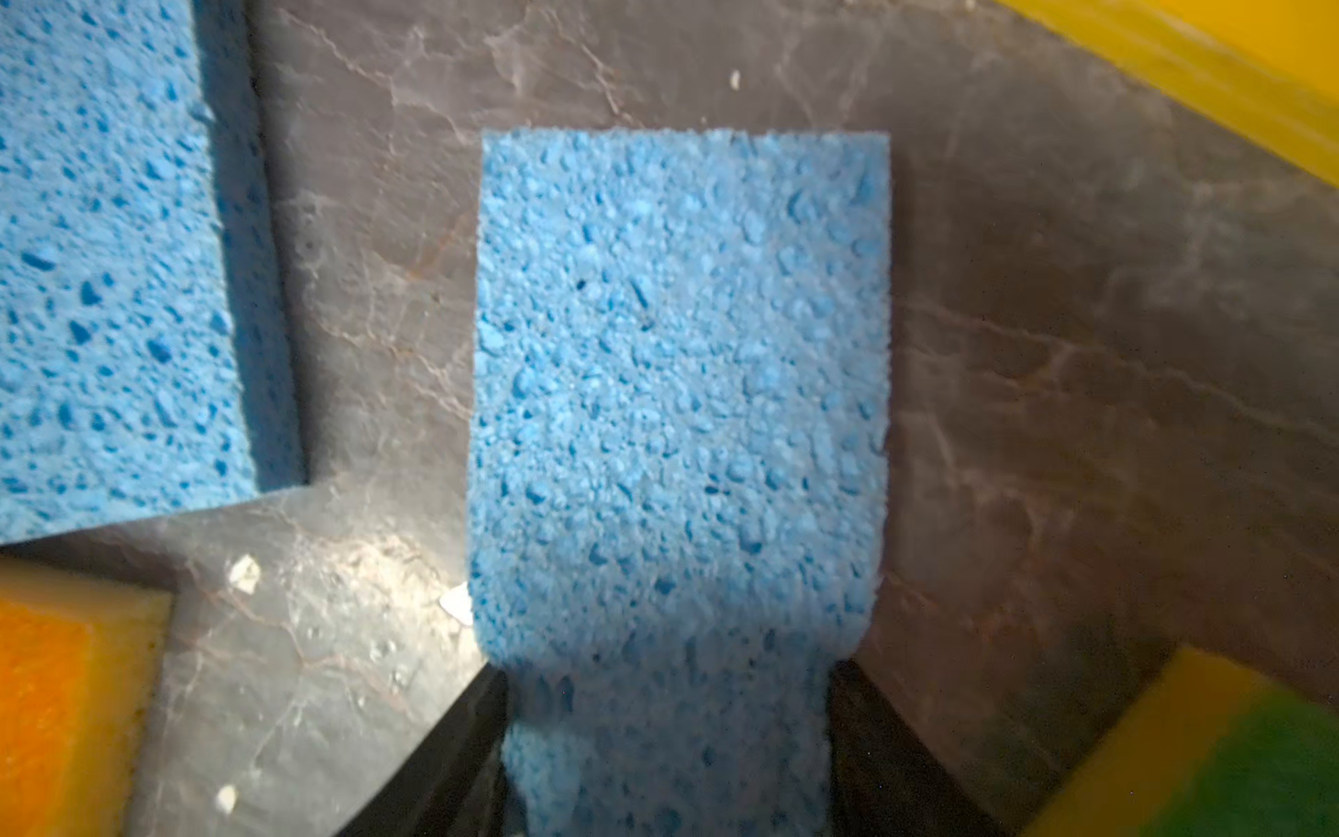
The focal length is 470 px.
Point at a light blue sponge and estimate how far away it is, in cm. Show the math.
Location: (681, 463)
Opposite edges: (469, 483), (886, 486)
Size in pixels = sqrt((886 - 469)^2 + (486 - 483)^2) = 417 px
Physical size: about 7.5 cm
Depth = focal length * physical size / size in pixels = 470 * 7.5 / 417 = 8.5 cm
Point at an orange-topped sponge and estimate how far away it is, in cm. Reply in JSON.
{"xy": [104, 687], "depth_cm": 9.0}
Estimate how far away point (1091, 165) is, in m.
0.101
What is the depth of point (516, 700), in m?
0.084
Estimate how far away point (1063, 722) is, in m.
0.095
